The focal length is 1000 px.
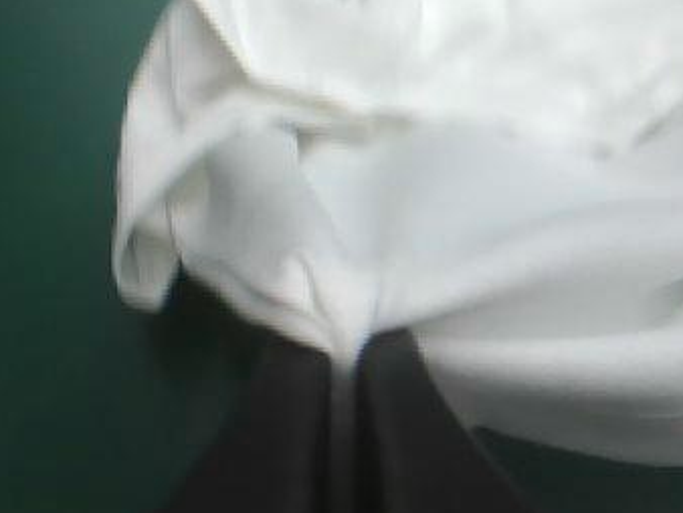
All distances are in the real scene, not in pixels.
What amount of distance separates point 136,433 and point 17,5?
0.249 meters

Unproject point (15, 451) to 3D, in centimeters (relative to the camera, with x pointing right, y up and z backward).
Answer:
(-14.6, -8.6, -46.3)

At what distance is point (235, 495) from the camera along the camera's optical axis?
8.3 cm

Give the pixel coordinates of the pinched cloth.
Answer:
(368, 287)

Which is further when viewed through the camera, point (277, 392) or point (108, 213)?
point (108, 213)

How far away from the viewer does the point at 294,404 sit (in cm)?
9.8

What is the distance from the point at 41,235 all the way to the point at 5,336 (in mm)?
52

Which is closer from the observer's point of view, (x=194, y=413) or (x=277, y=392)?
(x=277, y=392)

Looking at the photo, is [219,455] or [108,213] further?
[108,213]

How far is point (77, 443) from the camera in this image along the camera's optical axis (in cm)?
46.3

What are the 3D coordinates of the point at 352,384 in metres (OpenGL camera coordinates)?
(0.001, -0.014, -0.109)

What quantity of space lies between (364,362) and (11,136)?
1.478 ft

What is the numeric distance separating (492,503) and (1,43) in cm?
51.4

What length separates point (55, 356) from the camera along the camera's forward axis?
476 mm

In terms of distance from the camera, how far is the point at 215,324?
0.476 m

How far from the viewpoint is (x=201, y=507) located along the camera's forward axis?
82 mm

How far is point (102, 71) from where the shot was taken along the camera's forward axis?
0.528 meters

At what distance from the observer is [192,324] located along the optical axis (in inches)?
18.78
